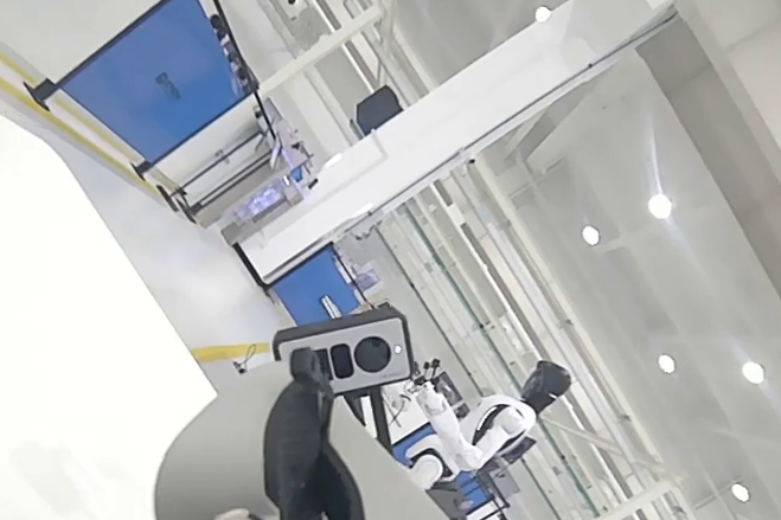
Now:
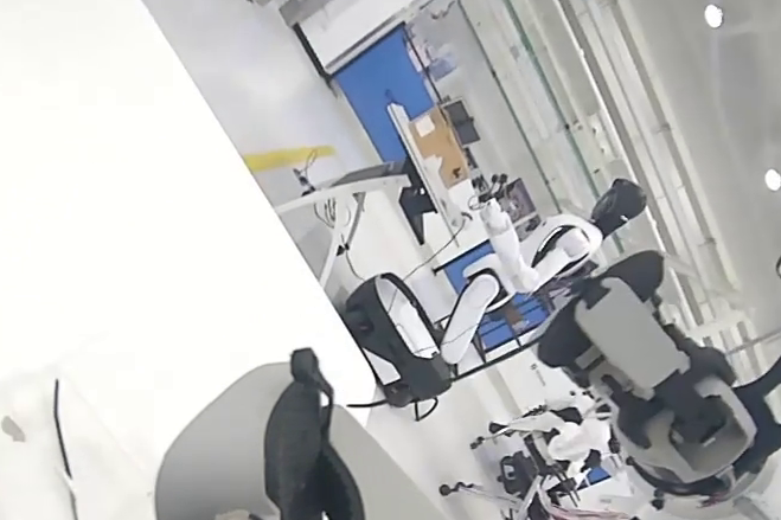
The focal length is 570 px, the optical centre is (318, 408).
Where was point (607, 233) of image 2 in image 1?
[538, 412]
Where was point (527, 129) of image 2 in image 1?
[447, 330]
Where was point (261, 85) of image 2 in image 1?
[200, 290]
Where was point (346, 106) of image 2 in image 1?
[283, 310]
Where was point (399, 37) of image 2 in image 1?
[328, 255]
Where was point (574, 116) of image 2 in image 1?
[486, 318]
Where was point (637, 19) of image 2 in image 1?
[528, 239]
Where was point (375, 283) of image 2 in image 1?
hidden
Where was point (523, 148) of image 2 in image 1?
[445, 346]
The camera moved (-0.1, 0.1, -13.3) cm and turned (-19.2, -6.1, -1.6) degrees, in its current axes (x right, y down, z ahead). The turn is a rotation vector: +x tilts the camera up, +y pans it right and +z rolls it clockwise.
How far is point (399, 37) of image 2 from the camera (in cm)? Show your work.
Same point in image 1: (328, 255)
Lens distortion: too large to triangulate
Estimated depth ~ 520.6 cm
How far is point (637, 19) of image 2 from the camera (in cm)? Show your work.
Same point in image 1: (528, 239)
Lens distortion: too large to triangulate
Estimated depth ~ 470.0 cm
